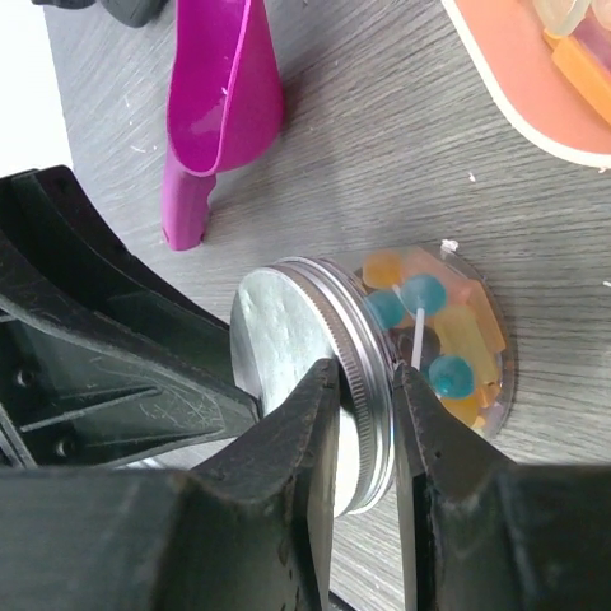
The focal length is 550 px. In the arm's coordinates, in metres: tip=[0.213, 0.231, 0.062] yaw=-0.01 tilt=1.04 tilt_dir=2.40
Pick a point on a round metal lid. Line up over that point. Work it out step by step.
Round metal lid: at (299, 318)
Going straight down, the gripper lands at: (456, 353)
Gap right in the picture ≈ -0.020 m
Gap up in the picture ≈ 0.014 m
Picture right, in the arm's axes = (cos(yaw), sin(yaw)) = (cos(-0.01), sin(-0.01)) = (1.000, -0.010)
Picture up, in the arm's axes = (-sin(yaw), cos(yaw)) = (0.010, 1.000)
Move = gap right · picture right + gap up · picture up = -0.020 · (1.000, -0.010) + 0.014 · (0.010, 1.000) = (-0.020, 0.014) m
Goal = tip + move = (0.213, 0.231) + (-0.020, 0.014) = (0.193, 0.245) m
Length of the move = √((-0.020)² + 0.014²) = 0.024 m
Already lined up (within 0.02 m)? 0.024 ≥ 0.02, so no
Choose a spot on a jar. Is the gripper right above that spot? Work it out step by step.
Jar: at (359, 306)
Going straight down, the gripper lands at: (456, 353)
Gap right in the picture ≈ -0.007 m
Gap up in the picture ≈ 0.018 m
Picture right, in the arm's axes = (cos(yaw), sin(yaw)) = (cos(-0.01), sin(-0.01)) = (1.000, -0.010)
Picture up, in the arm's axes = (-sin(yaw), cos(yaw)) = (0.010, 1.000)
Move = gap right · picture right + gap up · picture up = -0.007 · (1.000, -0.010) + 0.018 · (0.010, 1.000) = (-0.007, 0.018) m
Goal = tip + move = (0.213, 0.231) + (-0.007, 0.018) = (0.206, 0.249) m
Length of the move = √((-0.007)² + 0.018²) = 0.019 m
Lined up (within 0.02 m)? 0.019 < 0.02, so yes
